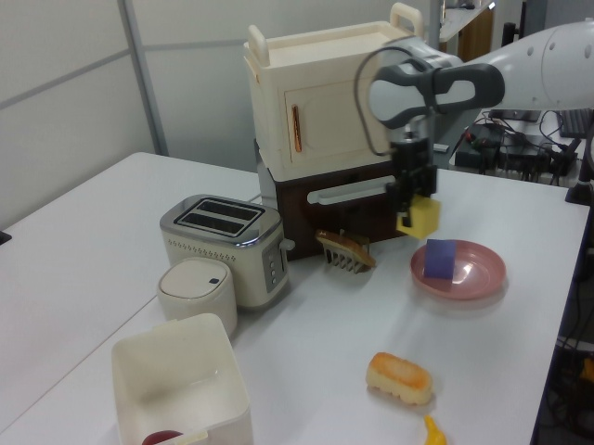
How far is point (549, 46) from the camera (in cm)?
71.5
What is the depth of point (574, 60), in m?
0.683
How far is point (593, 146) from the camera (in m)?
0.642
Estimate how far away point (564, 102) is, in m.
0.725
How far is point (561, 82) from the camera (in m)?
0.706
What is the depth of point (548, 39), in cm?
72.3
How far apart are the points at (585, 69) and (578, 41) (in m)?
0.038
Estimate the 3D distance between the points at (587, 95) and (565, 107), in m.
0.044
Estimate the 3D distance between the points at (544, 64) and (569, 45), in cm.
3.6
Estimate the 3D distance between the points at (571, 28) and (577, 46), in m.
0.041
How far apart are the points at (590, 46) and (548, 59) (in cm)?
5.4
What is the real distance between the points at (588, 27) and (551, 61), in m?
0.054
